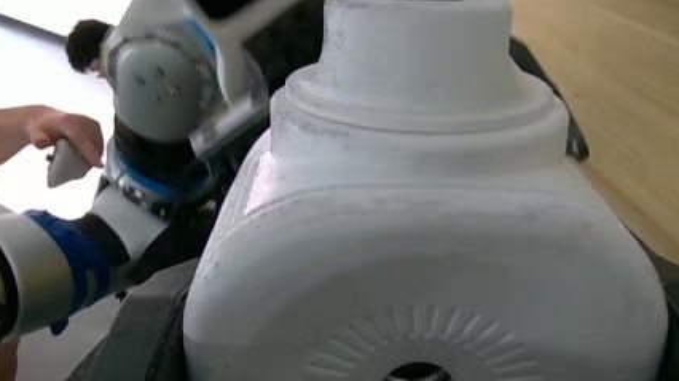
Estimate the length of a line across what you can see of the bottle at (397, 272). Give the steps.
Real size ≈ 5.1 cm
Endpoints: (198, 272), (654, 272)
Apparent size = 654 - 198 = 456 px
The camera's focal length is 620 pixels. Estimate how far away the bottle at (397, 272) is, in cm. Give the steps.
Distance from the camera = focal length * real size / apparent size = 620 * 5.1 / 456 = 6.9 cm
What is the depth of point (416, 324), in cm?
7.0
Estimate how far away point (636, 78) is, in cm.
37.5
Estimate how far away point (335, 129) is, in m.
0.071
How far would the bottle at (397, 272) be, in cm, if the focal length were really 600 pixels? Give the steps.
Distance from the camera = focal length * real size / apparent size = 600 * 5.1 / 456 = 6.7 cm
